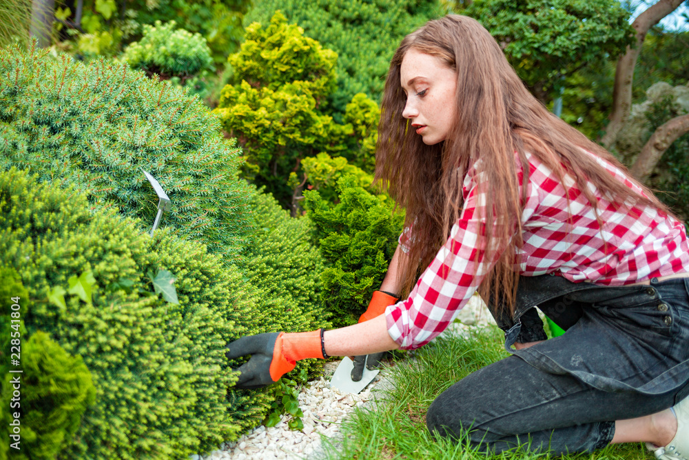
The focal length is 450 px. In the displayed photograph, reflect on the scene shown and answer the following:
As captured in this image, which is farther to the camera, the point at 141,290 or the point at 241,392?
the point at 241,392

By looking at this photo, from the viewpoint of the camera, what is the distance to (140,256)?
1524 mm

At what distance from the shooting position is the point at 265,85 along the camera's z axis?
343 centimetres

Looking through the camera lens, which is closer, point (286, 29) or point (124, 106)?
point (124, 106)

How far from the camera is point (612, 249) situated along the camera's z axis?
159 centimetres

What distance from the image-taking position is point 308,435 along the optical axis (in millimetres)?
1814

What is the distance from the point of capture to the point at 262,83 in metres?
3.44

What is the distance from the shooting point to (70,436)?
3.97ft

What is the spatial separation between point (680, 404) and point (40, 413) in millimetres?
2147

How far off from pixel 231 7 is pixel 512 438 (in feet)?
19.5

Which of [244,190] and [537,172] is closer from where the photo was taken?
[537,172]

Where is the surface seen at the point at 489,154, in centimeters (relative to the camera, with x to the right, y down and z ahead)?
(46, -24, 142)

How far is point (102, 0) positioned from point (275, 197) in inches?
118

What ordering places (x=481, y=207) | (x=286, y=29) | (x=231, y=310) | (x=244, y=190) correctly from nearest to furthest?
(x=481, y=207) < (x=231, y=310) < (x=244, y=190) < (x=286, y=29)

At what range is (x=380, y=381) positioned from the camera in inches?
86.4

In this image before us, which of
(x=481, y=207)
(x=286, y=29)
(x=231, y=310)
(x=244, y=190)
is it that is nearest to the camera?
(x=481, y=207)

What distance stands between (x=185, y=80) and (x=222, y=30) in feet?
5.58

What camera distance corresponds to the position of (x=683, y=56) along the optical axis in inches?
222

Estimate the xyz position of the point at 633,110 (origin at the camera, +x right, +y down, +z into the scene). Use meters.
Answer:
(3.48, -1.43, 5.43)

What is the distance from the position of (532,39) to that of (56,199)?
353cm

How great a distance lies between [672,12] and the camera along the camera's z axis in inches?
176

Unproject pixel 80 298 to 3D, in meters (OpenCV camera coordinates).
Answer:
(-0.78, 0.21, 1.34)

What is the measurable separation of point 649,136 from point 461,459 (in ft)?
16.1
